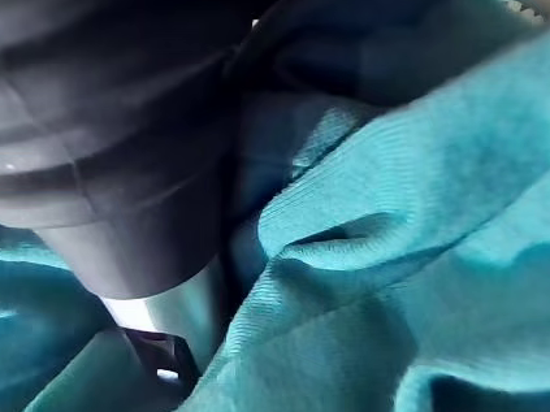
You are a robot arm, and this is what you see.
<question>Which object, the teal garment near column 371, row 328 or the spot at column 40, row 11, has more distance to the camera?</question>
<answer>Looks like the teal garment near column 371, row 328.</answer>
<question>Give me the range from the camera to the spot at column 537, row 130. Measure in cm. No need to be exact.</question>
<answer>It's about 6 cm away.</answer>
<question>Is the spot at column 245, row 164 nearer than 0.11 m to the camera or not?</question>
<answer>yes</answer>
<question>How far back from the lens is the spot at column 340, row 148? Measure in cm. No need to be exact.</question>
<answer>The depth is 6 cm.</answer>
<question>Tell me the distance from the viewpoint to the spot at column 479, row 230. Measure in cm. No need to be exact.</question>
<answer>Close to 6 cm.</answer>
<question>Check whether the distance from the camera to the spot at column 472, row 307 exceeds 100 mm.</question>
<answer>no</answer>
